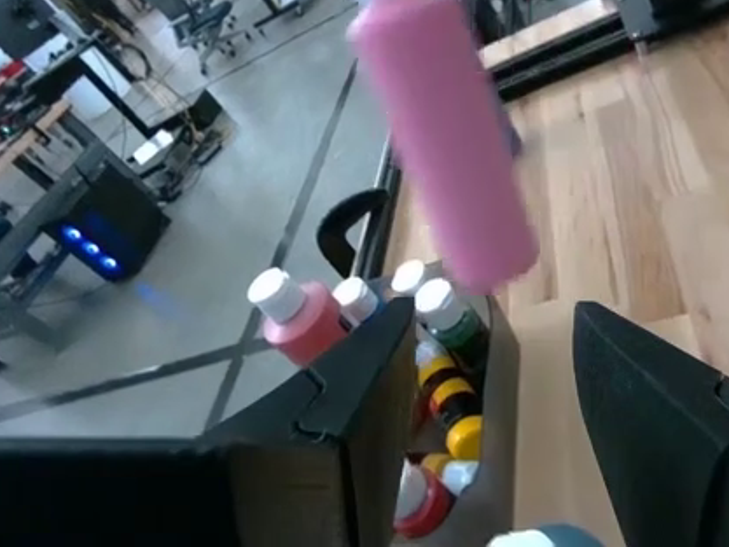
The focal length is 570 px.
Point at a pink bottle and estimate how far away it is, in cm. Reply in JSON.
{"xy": [409, 30], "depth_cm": 21.4}
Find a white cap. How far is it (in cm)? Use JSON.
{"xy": [277, 294], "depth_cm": 34.9}
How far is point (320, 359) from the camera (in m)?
0.079
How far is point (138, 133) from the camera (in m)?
4.245
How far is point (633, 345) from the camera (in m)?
0.084
